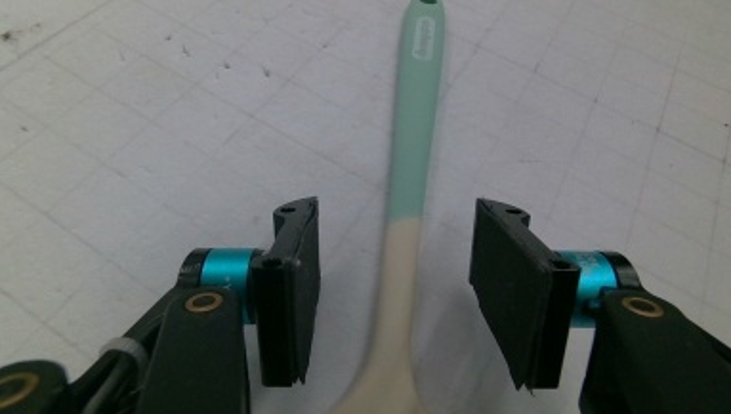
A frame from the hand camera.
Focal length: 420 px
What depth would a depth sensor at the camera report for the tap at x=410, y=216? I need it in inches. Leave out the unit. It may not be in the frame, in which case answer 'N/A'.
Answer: N/A
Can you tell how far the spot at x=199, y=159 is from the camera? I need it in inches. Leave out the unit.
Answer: 5.0
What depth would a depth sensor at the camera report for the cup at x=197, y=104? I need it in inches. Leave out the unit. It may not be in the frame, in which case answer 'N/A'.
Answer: N/A
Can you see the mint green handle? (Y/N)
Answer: Y
